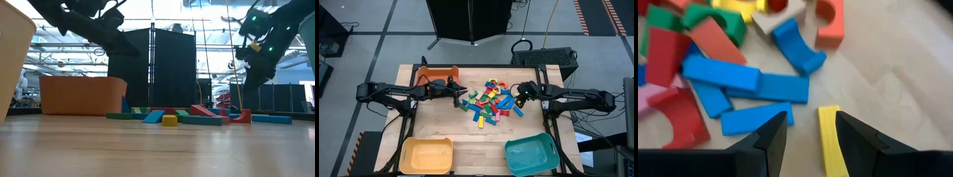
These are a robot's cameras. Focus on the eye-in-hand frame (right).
Is the yellow bar at (831, 143) to the gripper's left or to its right? Answer in a sentence.
The side of the gripper that the yellow bar at (831, 143) is on is the right.
Teleop check — nudging the hand 8.7 cm forward, would it still be short of the yellow bar at (831, 143)?
No
From the gripper's perspective, how far above or below its aim is the yellow bar at (831, 143)? Answer in a sentence.
To line the gripper up with the yellow bar at (831, 143) in its own frame, it must move 5.4 cm down.
